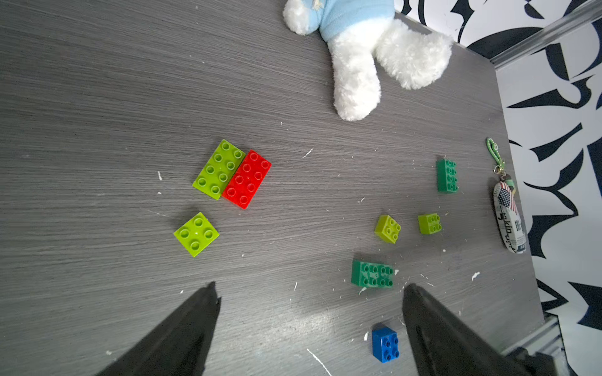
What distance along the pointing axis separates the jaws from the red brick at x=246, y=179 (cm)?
16.3 centimetres.
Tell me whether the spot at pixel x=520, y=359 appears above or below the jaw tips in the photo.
Below.
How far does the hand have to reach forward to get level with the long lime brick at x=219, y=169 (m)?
0.164 metres.
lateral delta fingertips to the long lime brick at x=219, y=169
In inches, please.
Left by 4.1 inches.
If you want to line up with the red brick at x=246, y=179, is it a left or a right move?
Left.
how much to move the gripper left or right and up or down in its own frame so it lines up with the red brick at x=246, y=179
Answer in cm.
Left by 7.2 centimetres and down by 2.4 centimetres.
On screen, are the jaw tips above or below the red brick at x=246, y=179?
Below.
